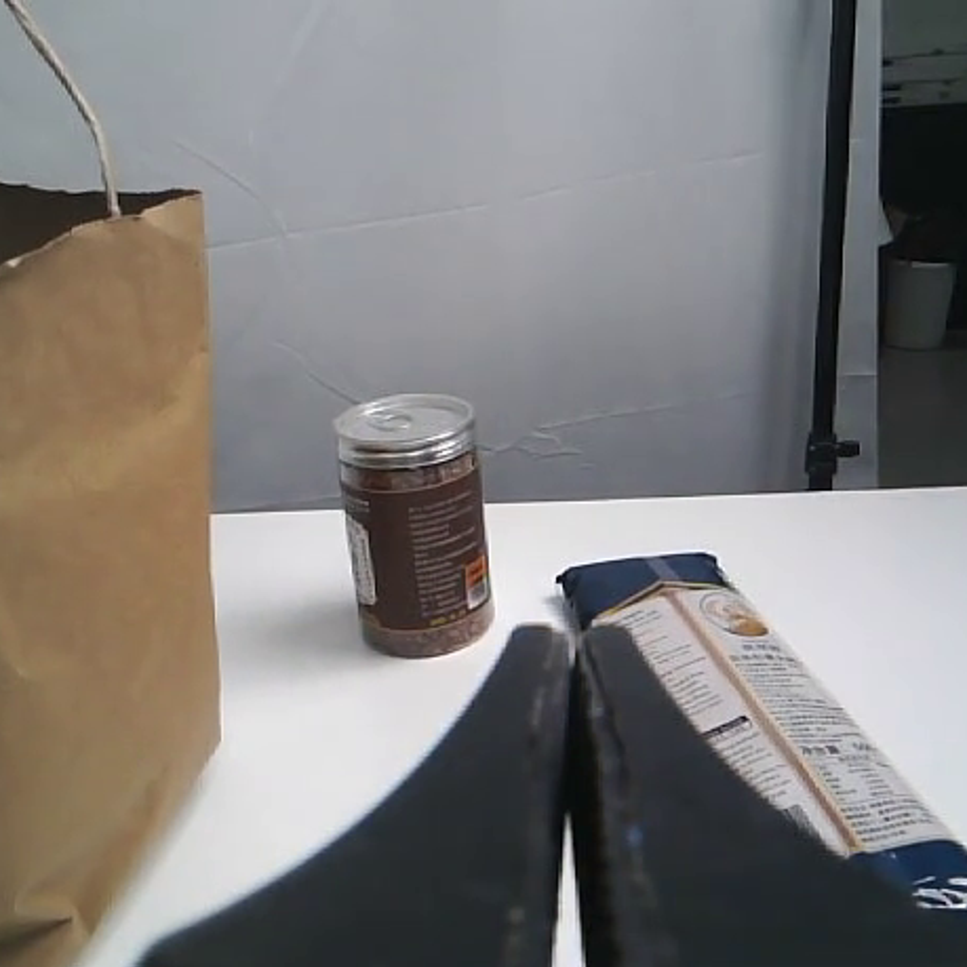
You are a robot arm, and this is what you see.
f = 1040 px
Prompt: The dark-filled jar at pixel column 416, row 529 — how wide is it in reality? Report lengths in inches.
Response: Approximately 2.7 inches

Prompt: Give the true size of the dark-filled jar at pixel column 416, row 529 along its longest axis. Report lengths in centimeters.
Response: Approximately 14.0 centimeters

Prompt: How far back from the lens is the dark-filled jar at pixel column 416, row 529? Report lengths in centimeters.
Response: Approximately 51.5 centimeters

